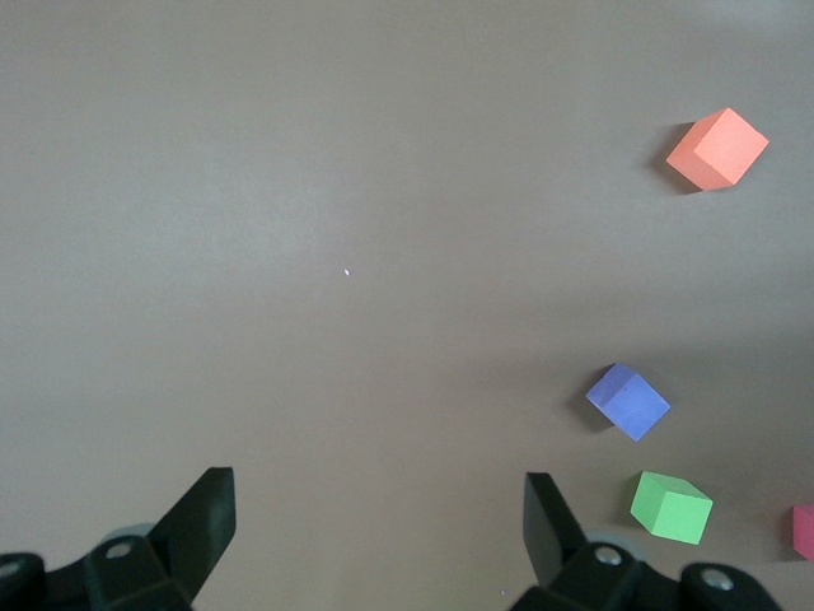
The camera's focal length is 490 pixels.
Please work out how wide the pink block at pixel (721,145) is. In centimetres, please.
8 centimetres.
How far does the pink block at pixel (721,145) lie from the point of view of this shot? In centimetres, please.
54 centimetres.
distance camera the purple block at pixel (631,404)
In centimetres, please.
58 centimetres.
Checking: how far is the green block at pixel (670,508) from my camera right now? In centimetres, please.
60 centimetres.
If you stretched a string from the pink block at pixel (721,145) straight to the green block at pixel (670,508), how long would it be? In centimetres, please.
43 centimetres.
